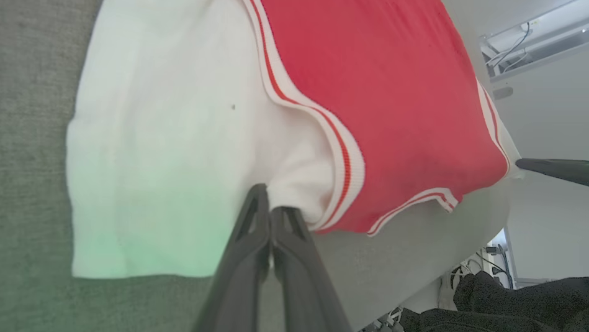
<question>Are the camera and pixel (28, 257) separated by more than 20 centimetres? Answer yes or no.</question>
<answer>No.</answer>
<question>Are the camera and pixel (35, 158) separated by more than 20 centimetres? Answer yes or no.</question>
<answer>No.</answer>
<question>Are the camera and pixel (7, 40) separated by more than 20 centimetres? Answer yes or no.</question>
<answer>No.</answer>
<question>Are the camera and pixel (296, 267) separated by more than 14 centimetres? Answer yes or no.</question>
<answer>No.</answer>
